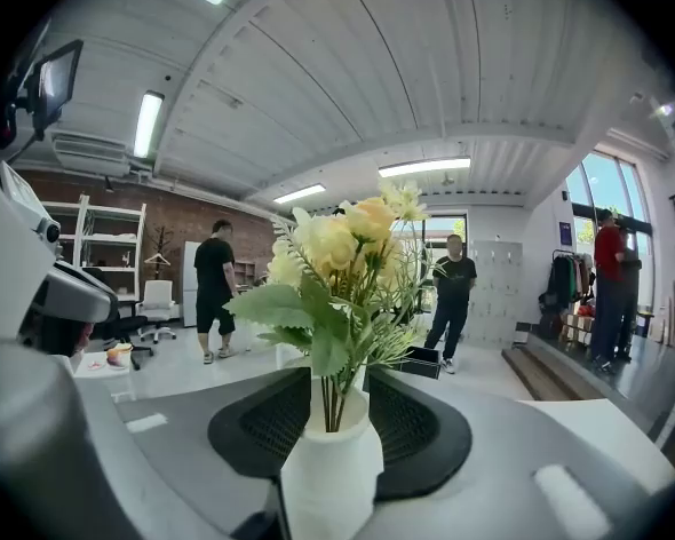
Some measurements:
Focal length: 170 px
Between point (356, 179) and point (248, 372), the lens is nearest to point (248, 372).
The estimated depth of point (367, 173) from the camera is 9.1 ft.
Out of point (449, 196) and point (236, 276), the one further from the camera is point (236, 276).
The estimated depth of point (352, 180) from the camera is 10.0 ft.
